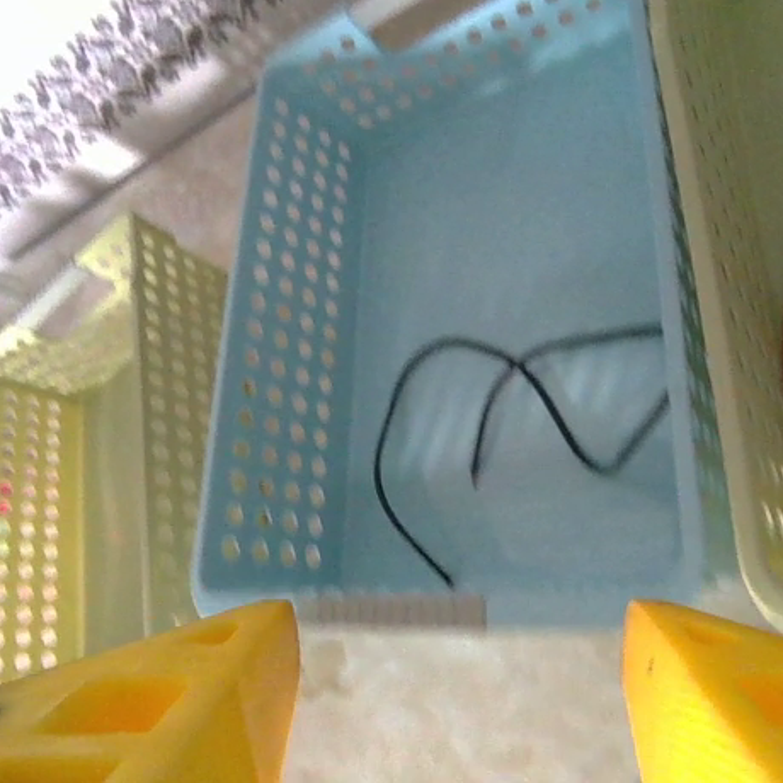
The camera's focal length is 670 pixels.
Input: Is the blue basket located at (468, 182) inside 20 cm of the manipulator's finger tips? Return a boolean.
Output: false
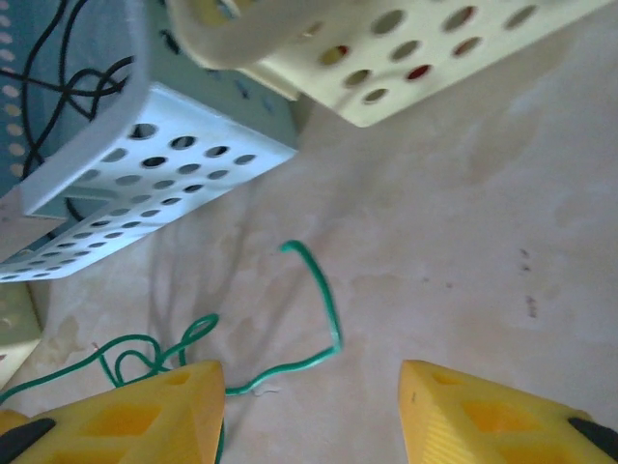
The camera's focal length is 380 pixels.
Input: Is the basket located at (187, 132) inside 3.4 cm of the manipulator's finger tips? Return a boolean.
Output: false
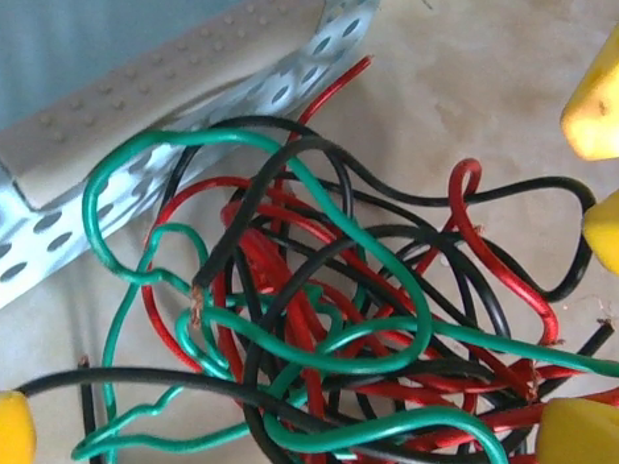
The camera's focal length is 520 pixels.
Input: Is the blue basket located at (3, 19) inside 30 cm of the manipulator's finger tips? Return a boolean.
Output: true
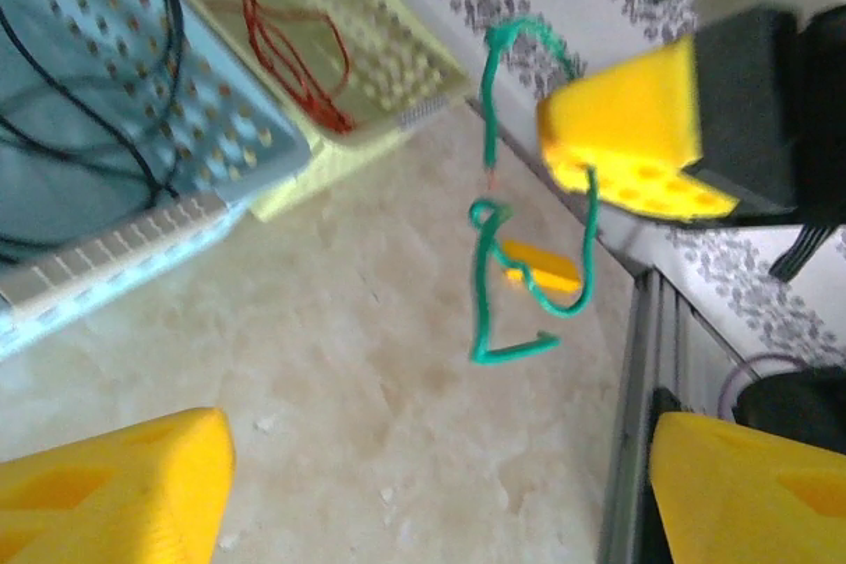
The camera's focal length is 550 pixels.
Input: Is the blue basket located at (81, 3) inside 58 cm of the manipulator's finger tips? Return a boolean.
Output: true
